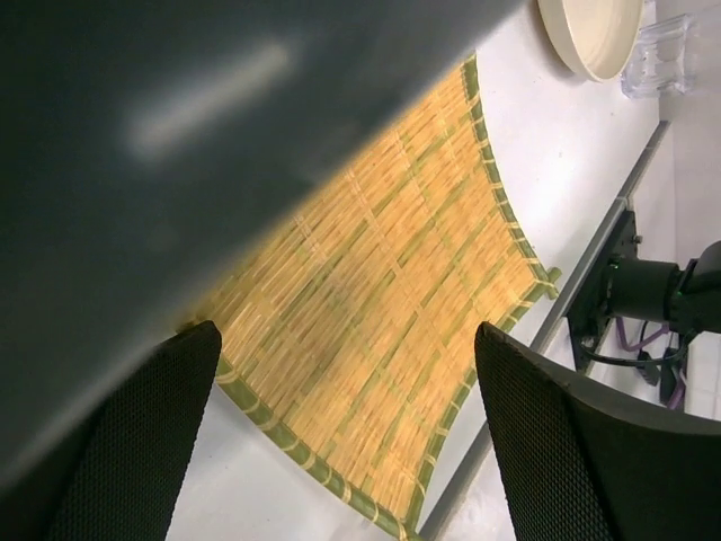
Operator: Need depth of point (x=601, y=91) from the camera. In meters, please.
Robot: about 0.411 m
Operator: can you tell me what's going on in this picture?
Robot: two dark gripper fingers are over a woven bamboo-style mat on a white table, with a big dark shape blocking the upper left and a pale dish and a clear cup near the top right.
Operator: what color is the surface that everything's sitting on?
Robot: white
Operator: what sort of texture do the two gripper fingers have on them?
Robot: they're covered in a fine, regular pattern of tiny bumps or ridges.
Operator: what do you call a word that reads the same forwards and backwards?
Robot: it's called a palindrome, like "level".
Operator: how far away is the mat at (x=394, y=339) from the camera in this shot
In meters, please.
Robot: about 0.245 m
